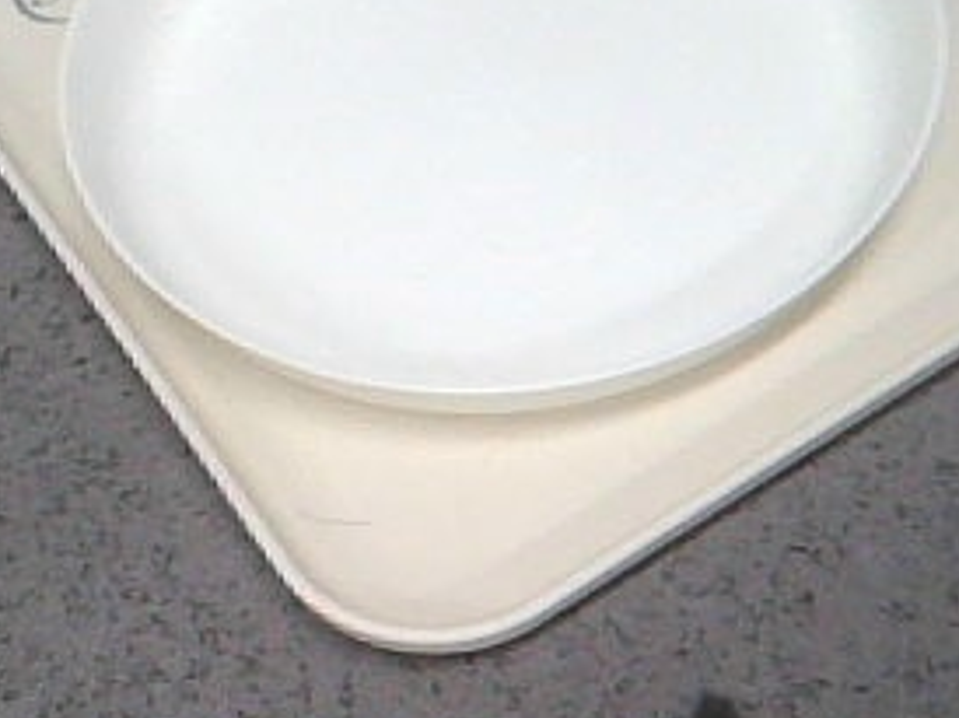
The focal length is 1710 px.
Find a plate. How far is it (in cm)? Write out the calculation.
Location: (498, 71)
Edge pixels: (64, 80), (939, 80)
Size in pixels = 939 − 64 = 875 px
Actual size ≈ 18.2 cm
Distance = focal length × actual size ÷ size in pixels = 1710 × 18.2 ÷ 875 = 35.6 cm
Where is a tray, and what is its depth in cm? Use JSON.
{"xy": [435, 534], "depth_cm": 31.9}
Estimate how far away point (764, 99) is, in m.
0.36
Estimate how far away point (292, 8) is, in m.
0.40
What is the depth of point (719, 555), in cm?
31.2
